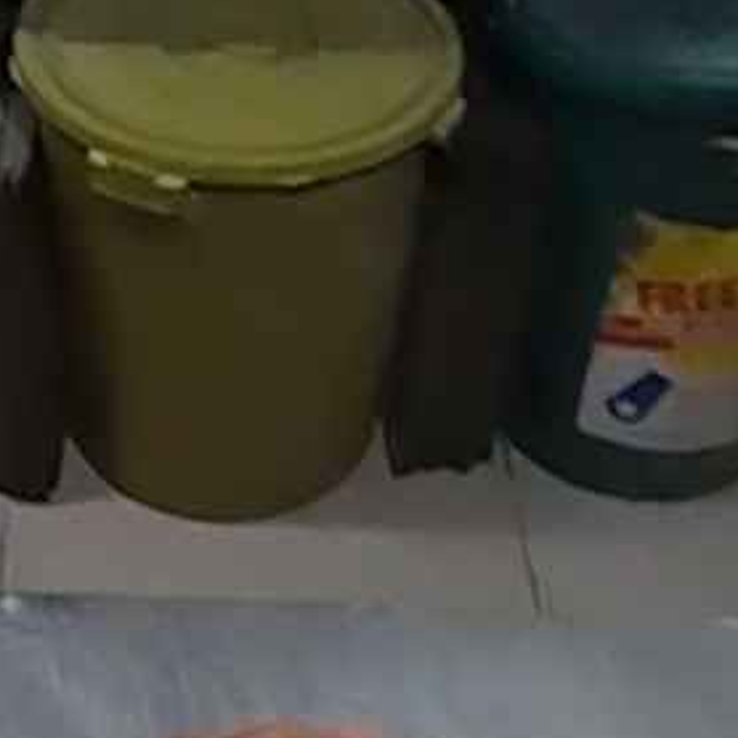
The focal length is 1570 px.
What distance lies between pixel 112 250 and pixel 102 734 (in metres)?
0.90

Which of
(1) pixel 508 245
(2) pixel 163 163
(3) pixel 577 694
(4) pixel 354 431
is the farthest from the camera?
(4) pixel 354 431

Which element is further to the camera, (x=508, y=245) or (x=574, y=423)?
(x=574, y=423)

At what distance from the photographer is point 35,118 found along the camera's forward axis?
4.639ft

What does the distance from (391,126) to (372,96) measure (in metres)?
0.04

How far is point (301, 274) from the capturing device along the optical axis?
60.69 inches

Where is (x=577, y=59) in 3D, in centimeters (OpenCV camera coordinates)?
(19.4, -28.7, 146.7)

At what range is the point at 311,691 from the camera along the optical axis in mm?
659

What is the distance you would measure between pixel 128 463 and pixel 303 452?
193 mm

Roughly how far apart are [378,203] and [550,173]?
0.559 feet

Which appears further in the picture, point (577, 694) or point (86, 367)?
point (86, 367)

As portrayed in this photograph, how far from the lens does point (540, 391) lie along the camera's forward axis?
1.71 metres

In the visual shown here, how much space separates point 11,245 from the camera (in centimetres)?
148.7

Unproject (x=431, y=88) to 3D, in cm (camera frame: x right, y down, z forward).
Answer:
(5.9, -26.5, 149.2)

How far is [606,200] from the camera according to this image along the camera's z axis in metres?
1.54

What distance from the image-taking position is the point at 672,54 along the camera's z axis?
58.00 inches

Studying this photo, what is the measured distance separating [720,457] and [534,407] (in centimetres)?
25.1

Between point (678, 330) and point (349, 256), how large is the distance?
356 millimetres

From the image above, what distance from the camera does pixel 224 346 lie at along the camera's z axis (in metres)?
1.60

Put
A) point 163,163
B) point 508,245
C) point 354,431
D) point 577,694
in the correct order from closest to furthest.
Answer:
1. point 577,694
2. point 163,163
3. point 508,245
4. point 354,431

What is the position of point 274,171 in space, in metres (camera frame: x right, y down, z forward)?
(-0.086, -0.180, 1.426)

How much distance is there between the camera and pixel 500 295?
5.257 feet
